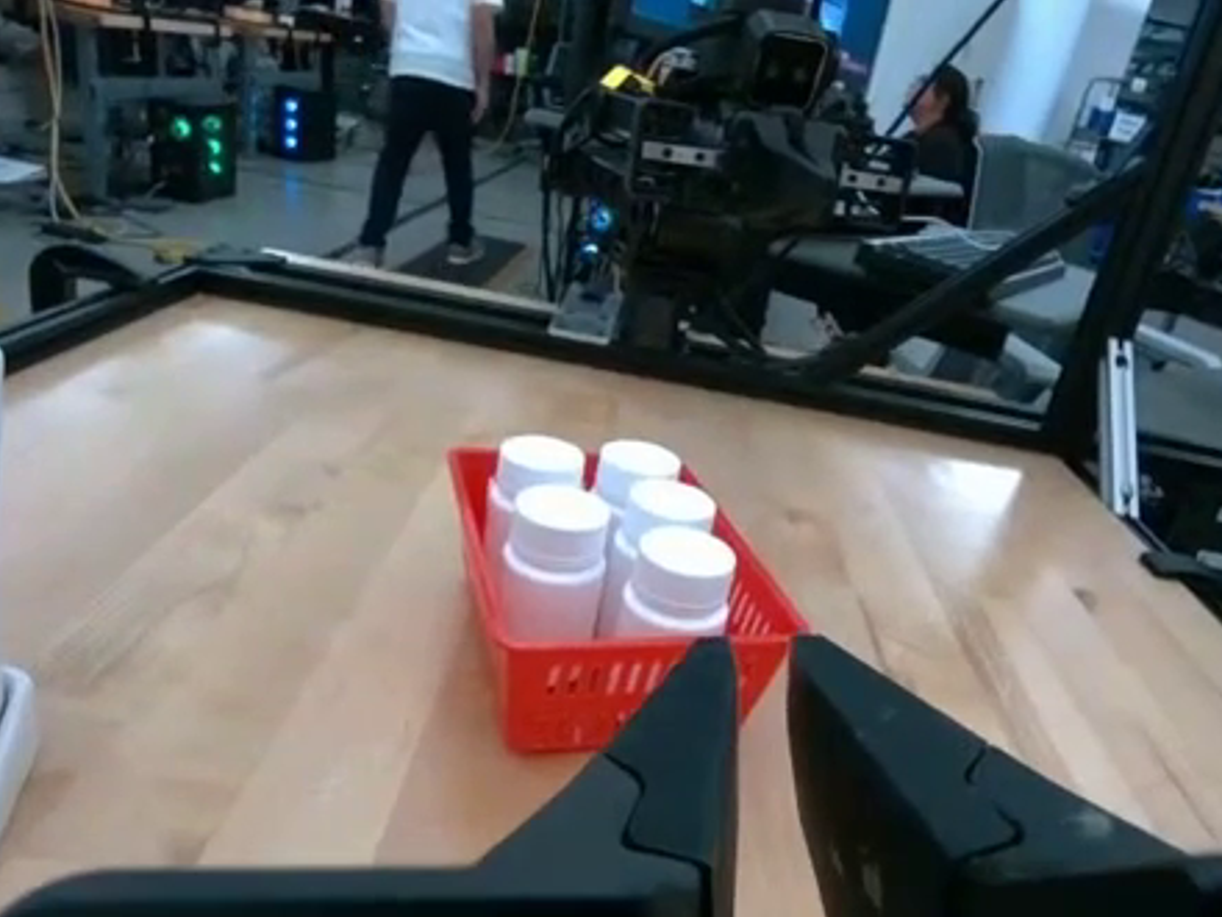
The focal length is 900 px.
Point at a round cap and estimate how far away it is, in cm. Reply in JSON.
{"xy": [684, 568], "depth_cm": 31.7}
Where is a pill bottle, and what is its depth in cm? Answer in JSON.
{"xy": [548, 584], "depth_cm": 32.2}
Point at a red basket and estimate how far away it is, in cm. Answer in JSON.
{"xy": [573, 687], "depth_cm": 30.1}
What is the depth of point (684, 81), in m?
0.575
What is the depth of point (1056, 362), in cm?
92.9
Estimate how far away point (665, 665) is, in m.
0.308
